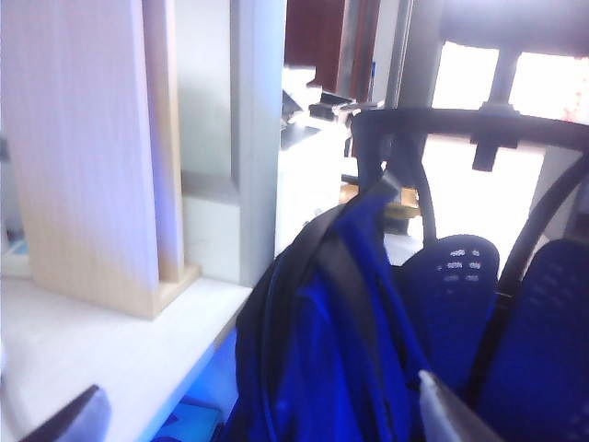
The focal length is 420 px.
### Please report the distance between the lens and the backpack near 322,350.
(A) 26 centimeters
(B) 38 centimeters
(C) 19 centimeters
(B)

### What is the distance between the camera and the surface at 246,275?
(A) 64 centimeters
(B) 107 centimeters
(A)

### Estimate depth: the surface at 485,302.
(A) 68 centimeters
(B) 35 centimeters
(A)

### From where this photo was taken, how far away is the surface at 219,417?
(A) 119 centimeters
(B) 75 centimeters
(B)

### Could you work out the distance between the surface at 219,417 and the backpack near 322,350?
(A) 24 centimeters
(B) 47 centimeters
(B)

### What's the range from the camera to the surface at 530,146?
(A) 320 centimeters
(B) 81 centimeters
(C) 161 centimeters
(B)

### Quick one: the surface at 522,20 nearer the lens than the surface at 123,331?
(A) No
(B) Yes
(A)

